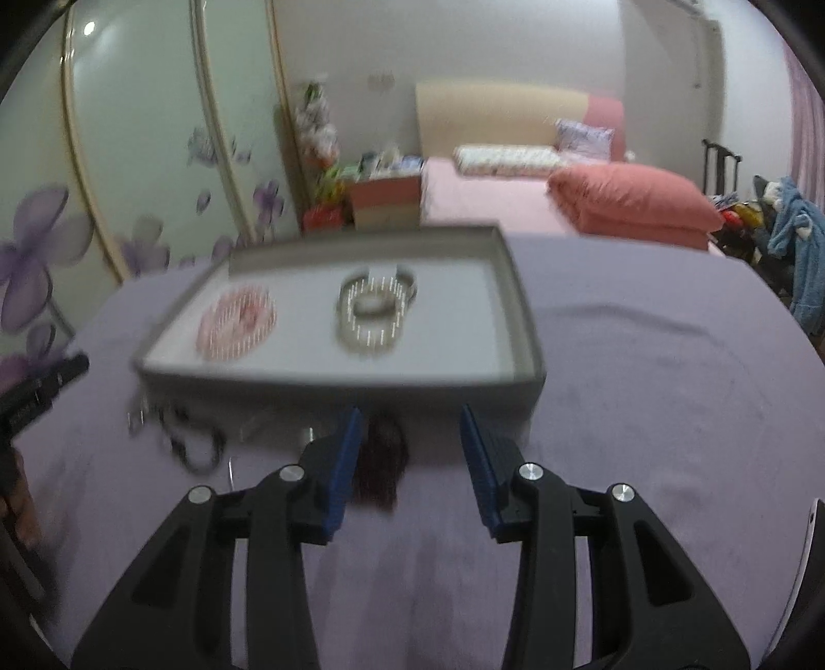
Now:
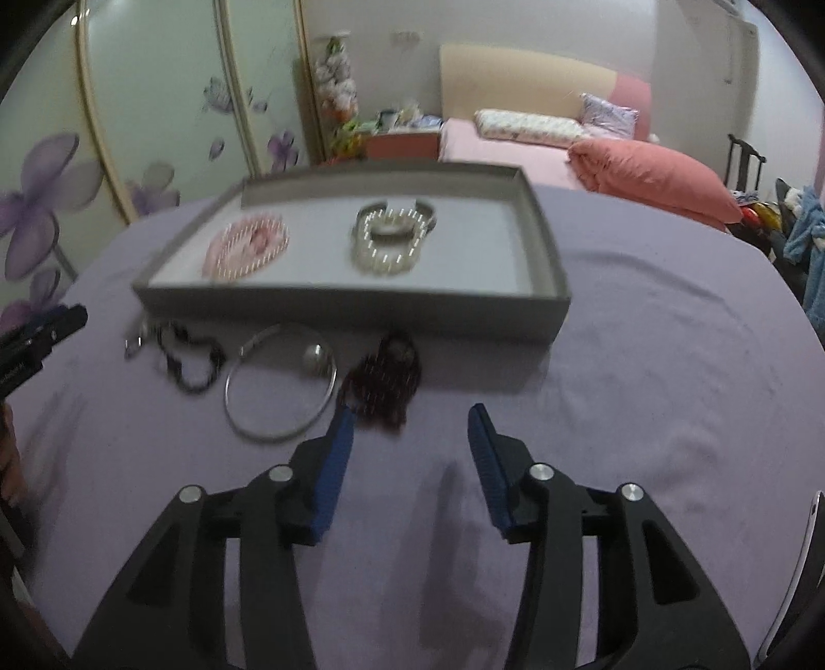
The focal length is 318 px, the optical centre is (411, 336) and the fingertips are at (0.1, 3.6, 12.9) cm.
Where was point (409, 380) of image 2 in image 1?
[398, 461]
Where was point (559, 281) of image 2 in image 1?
[536, 356]
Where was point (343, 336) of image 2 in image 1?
[334, 419]
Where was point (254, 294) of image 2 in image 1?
[247, 383]
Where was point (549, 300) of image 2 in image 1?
[526, 380]
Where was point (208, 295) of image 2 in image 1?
[204, 381]
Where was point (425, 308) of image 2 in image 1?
[409, 392]
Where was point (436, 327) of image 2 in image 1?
[421, 405]
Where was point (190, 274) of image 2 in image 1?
[184, 352]
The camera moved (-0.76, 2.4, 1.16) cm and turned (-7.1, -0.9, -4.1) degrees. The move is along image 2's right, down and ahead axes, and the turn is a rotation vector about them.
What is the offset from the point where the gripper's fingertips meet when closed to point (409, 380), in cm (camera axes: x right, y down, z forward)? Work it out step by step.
Same point in image 1: (398, 461)
Lens distortion: too large to triangulate
Depth: about 15.4 cm
Right of the camera = (x - centre x) * depth / focal length = (409 - 411) * 15.4 / 318 = -0.1 cm
Down from the camera = (y - centre y) * depth / focal length = (380 - 336) * 15.4 / 318 = 2.1 cm
Offset = (right, down, depth) - fingertips = (-0.1, 2.1, 15.4) - (0.1, 3.6, 12.9) = (-0.2, -1.5, 2.5) cm
Would closing now pinch that exact spot? no
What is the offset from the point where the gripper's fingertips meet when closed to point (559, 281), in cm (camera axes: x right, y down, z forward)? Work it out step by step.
Same point in image 1: (536, 356)
Lens distortion: too large to triangulate
Depth: about 16.2 cm
Right of the camera: about 8.3 cm
Down from the camera: about -3.1 cm
Offset = (right, down, depth) - fingertips = (8.3, -3.1, 16.2) - (0.1, 3.6, 12.9) = (8.2, -6.7, 3.3) cm
Would closing now pinch that exact spot? no
